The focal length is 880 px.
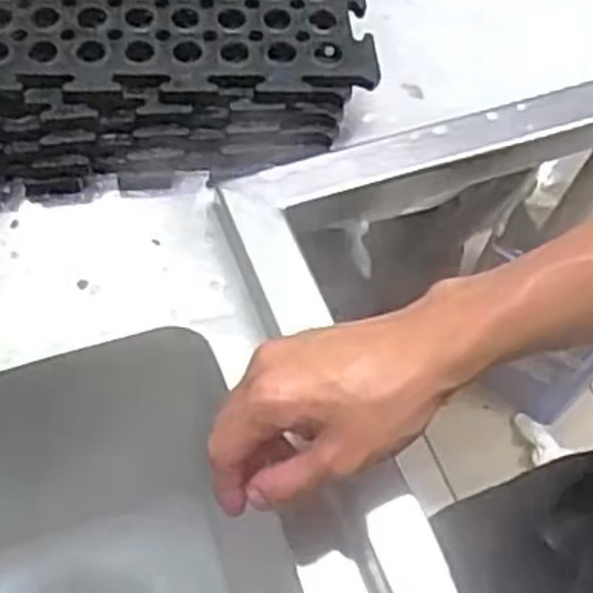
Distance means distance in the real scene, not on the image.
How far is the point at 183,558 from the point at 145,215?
360 millimetres

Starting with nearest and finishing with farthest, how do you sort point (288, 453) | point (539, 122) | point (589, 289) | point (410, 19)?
1. point (589, 289)
2. point (288, 453)
3. point (539, 122)
4. point (410, 19)

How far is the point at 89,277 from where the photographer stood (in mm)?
594

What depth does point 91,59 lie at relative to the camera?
605 mm

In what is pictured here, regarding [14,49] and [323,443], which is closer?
[323,443]

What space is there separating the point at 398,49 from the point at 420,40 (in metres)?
0.025

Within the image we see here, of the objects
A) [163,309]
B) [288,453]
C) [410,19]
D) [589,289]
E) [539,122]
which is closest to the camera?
[589,289]

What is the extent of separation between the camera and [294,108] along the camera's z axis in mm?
630

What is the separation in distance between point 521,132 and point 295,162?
0.548ft

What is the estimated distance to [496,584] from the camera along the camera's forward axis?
1.545 ft

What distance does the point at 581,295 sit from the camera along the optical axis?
0.418m

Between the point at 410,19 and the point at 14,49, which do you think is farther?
the point at 410,19

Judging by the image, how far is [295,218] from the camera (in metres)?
0.612

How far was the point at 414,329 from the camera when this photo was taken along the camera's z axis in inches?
16.92

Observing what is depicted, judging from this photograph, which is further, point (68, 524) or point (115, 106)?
point (68, 524)

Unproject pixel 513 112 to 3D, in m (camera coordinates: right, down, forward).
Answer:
(0.160, -0.136, 0.660)

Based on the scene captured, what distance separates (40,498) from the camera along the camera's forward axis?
0.808m

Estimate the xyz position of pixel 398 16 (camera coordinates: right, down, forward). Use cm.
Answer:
(8.7, -24.0, 75.3)

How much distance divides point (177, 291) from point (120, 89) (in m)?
0.146

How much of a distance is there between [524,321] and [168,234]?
11.31 inches

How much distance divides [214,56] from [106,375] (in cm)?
23.8

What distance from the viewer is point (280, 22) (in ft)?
2.119

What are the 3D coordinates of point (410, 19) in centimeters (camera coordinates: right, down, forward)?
(9.8, -23.8, 75.7)
